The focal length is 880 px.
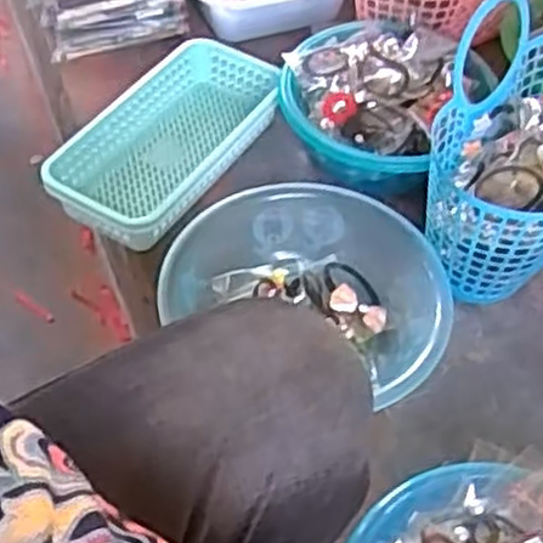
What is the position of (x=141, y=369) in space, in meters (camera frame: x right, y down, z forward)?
(-0.070, 0.053, 0.484)

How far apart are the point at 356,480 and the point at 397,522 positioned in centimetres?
12.5

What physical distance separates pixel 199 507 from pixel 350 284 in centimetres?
38.5

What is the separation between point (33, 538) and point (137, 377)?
17.1 centimetres

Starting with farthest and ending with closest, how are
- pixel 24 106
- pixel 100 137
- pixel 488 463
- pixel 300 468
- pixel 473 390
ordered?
pixel 24 106, pixel 100 137, pixel 473 390, pixel 488 463, pixel 300 468

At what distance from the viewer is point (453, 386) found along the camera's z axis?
0.766 metres

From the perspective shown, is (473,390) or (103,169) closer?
(473,390)

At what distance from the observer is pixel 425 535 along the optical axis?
1.984 ft

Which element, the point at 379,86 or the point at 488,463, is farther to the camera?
the point at 379,86

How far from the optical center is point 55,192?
0.826 metres

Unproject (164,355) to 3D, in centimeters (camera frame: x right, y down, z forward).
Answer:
(-5.9, 4.6, 48.9)

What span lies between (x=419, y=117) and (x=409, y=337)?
0.755ft

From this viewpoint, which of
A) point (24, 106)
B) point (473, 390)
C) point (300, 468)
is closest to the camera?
point (300, 468)

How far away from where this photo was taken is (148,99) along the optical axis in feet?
3.045

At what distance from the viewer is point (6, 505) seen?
0.318 metres

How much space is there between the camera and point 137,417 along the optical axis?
0.464m

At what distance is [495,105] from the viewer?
802mm

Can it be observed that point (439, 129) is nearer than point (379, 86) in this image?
Yes

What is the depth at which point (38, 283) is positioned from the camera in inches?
41.61

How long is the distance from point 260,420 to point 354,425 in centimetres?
6.1

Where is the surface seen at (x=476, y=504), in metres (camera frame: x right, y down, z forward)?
(0.146, 0.165, 0.619)

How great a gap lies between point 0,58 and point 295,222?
690mm

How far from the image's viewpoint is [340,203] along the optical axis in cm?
82.9
